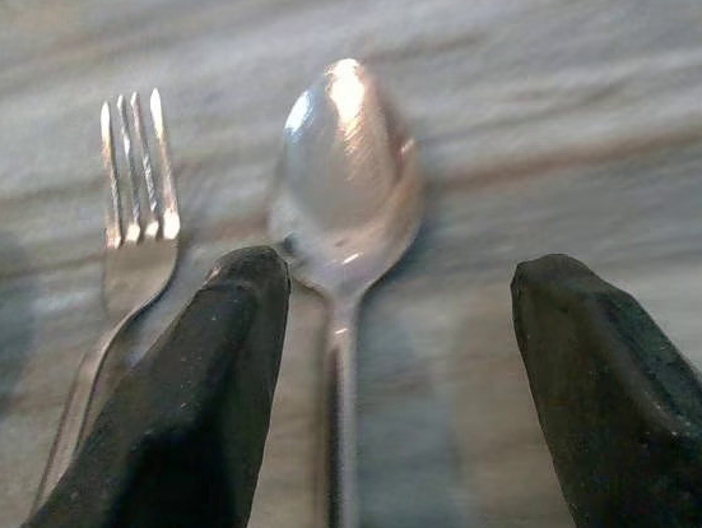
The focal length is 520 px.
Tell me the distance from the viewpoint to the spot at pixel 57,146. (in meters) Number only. 0.207
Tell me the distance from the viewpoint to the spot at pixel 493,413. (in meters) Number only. 0.097
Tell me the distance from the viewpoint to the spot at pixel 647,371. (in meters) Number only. 0.062
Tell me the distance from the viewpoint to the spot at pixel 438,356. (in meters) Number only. 0.107
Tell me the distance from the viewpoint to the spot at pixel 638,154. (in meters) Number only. 0.125
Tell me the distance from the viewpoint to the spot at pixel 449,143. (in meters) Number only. 0.145
